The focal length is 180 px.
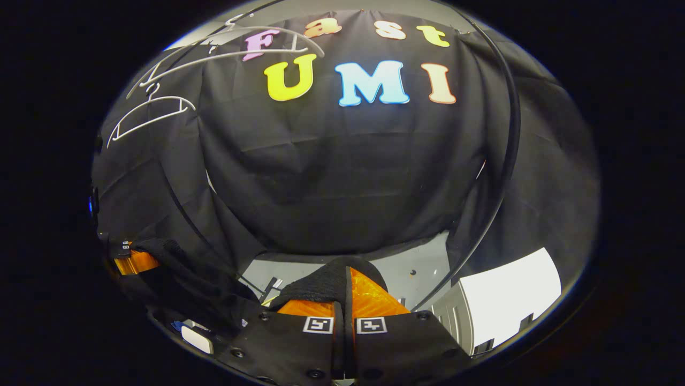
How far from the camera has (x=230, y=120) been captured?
29.51 inches

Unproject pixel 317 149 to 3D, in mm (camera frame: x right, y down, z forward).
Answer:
(-134, -274, 824)

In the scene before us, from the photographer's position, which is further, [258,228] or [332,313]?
[258,228]

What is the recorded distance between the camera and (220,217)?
1.046 m

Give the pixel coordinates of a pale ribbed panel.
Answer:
[455,321]

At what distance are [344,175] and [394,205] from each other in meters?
0.350

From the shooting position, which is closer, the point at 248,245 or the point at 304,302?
the point at 304,302

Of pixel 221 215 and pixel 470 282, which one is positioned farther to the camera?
pixel 221 215

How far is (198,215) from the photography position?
890 mm

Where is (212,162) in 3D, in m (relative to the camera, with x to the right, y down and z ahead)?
(-0.875, -0.265, 0.868)

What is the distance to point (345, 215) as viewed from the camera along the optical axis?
100.3 cm

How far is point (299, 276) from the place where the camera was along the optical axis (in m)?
1.118

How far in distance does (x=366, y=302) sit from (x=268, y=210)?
1060 mm

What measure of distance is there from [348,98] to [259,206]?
883 mm

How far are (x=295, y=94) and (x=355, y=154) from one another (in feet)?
1.574

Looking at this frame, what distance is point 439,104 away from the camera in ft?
2.153

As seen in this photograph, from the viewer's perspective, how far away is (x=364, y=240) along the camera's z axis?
110.8 centimetres

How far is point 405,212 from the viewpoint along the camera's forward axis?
99.0 cm
